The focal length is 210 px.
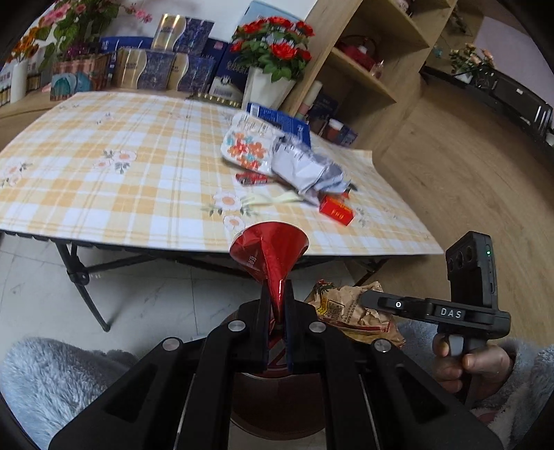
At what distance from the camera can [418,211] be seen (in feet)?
2.46

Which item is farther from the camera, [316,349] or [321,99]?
[321,99]

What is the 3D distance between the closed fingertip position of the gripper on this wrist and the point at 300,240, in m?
0.03

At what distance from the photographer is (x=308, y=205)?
0.35 m

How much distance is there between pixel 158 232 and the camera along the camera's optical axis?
7.40 inches

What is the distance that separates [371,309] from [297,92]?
74.0 centimetres

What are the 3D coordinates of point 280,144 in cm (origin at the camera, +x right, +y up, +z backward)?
(0.8, 13.1, -30.9)

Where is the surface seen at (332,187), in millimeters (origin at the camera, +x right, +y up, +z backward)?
(92, 70, -333)

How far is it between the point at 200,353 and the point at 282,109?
2.753 ft

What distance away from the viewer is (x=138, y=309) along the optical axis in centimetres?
52.6

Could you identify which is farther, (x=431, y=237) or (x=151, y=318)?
(x=431, y=237)

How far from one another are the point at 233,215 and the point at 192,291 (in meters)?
0.52

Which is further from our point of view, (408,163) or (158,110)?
(408,163)

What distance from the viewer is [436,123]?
2.150ft

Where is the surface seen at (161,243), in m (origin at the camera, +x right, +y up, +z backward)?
(-0.108, -0.012, -0.181)

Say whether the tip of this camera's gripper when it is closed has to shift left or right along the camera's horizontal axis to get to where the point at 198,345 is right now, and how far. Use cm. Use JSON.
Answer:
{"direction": "left", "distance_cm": 3.1}

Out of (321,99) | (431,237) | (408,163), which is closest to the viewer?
(431,237)

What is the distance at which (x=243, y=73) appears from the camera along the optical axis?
73.3 centimetres

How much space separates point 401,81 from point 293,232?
1.04m

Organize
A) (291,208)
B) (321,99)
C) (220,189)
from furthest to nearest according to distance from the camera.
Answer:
(321,99) → (291,208) → (220,189)

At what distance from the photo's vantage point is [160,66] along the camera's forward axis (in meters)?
0.52

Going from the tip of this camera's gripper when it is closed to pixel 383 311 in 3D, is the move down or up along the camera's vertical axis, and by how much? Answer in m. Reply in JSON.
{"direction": "down", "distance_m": 0.050}

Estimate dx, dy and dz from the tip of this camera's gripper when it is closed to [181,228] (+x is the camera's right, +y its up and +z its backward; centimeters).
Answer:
(-9.6, 3.6, -7.4)

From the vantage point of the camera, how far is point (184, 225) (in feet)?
0.68

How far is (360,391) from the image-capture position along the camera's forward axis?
0.05 metres

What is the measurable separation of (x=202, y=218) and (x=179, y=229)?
3.2 centimetres

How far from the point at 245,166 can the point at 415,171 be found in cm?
81.7
